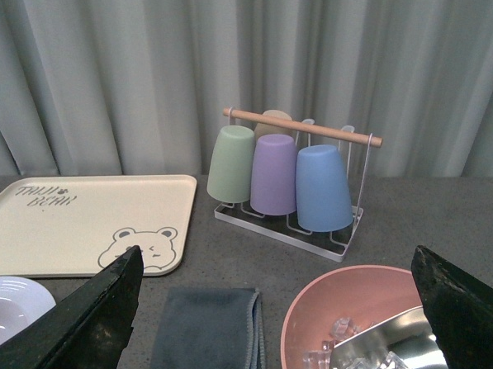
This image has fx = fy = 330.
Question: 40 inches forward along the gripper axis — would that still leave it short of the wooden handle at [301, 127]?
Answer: No.

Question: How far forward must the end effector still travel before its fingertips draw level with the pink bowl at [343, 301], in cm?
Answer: 16.3 centimeters.

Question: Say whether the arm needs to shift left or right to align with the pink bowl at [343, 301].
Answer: Right.

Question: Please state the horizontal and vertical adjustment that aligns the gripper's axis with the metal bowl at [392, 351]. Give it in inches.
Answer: 5.4 inches right / 9.1 inches down.

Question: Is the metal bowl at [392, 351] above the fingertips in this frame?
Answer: No.

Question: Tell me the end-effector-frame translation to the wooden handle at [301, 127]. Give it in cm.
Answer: 8.1 centimeters right / 11.6 centimeters down / 41.2 centimeters forward.

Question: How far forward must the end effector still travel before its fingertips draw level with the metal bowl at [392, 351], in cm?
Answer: 11.6 centimeters.

